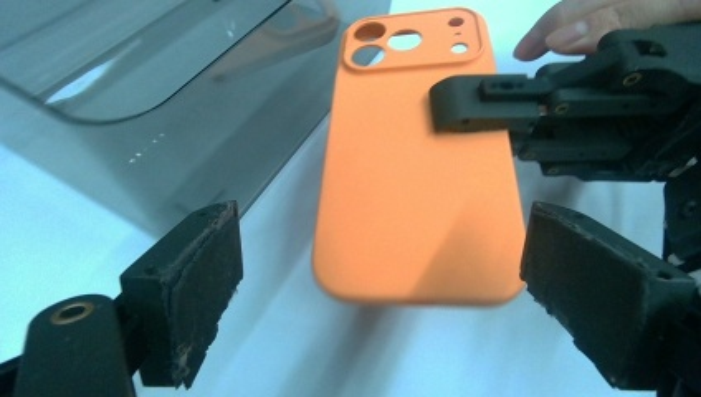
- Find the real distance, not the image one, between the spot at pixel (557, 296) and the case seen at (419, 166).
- 0.07 m
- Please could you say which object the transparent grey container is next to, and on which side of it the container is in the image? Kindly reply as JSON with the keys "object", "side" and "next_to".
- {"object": "transparent grey container", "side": "left", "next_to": "orange phone case"}
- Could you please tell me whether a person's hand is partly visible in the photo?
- Yes, it is.
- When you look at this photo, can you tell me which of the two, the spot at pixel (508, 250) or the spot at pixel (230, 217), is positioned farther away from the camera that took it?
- The spot at pixel (508, 250)
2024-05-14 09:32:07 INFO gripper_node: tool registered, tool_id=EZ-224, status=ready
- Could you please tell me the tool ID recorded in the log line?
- EZ-224
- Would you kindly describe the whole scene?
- An orange phone case with several camera cutouts is held up by a black mechanical gripper over a pale surface. A clear, smoky-grey plastic container sits at the upper left, and part of a person's hand shows at the upper right. Two dark gripper jaws are visible at the lower left and lower right.
